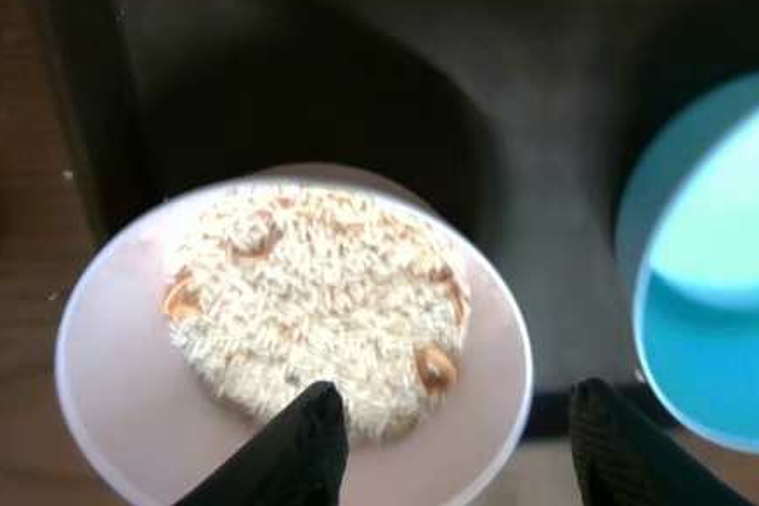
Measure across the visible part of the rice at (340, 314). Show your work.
True size: about 9.0 cm
Opposite edges: (173, 270), (462, 346)
Size in the image = sqrt((462 - 173)^2 + (346 - 270)^2) = 299 px
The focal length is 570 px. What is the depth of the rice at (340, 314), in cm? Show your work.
Distance = focal length * true size / size in the image = 570 * 9.0 / 299 = 17.2 cm
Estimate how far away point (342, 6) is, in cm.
15.4
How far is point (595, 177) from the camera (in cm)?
18.1
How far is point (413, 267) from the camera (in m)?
0.17
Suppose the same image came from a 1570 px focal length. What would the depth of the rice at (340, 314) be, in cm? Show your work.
Distance = focal length * true size / size in the image = 1570 * 9.0 / 299 = 47.3 cm
